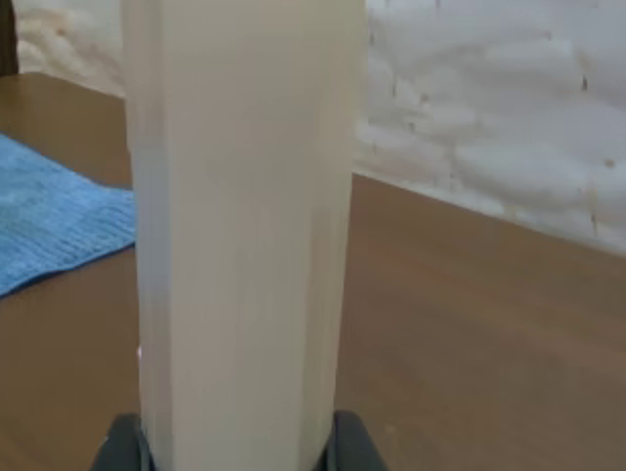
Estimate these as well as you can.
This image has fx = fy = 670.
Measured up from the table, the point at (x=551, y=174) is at 1.7 inches.
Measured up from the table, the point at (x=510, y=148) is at 2.1 inches.
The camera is 8.9 inches above the table.
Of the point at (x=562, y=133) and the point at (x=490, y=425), the point at (x=562, y=133) is higher.
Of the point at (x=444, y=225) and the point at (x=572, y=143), the point at (x=444, y=225) is lower.
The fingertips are 6.1 inches off the table.
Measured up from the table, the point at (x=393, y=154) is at 0.9 inches.
